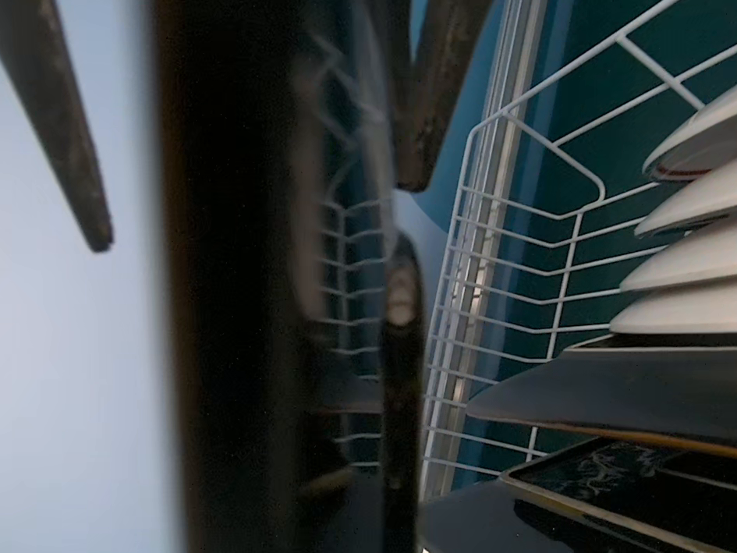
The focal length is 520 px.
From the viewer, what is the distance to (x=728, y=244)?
171mm

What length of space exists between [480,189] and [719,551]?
375 mm

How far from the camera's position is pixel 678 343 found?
0.18 m

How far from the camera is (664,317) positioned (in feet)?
0.58

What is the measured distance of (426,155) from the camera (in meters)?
0.11

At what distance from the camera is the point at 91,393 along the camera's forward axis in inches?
14.85

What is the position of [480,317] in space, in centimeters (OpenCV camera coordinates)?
(9.7, 3.7, 46.2)

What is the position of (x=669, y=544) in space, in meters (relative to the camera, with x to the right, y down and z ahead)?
(0.085, 0.071, 0.140)

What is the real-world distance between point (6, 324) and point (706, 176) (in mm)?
416

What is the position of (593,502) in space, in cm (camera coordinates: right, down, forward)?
(7.6, 7.2, 16.9)

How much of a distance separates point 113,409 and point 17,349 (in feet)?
0.25

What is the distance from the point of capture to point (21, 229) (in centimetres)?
37.6

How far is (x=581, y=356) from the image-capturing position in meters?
0.19

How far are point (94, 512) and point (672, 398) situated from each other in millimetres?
392

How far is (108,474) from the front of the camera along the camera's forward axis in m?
0.37

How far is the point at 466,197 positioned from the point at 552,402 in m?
0.34

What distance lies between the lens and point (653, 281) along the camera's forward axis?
0.629 ft
